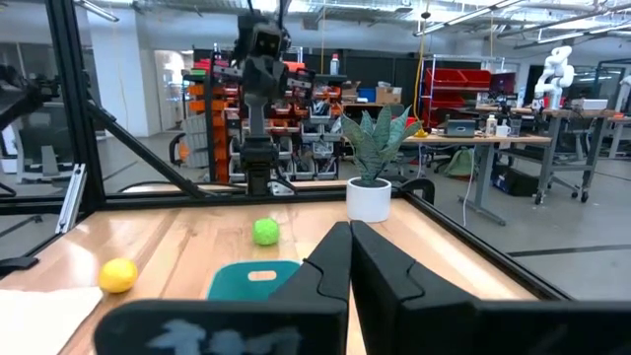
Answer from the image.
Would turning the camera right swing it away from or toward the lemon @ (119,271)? Away from
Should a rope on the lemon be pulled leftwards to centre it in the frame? No
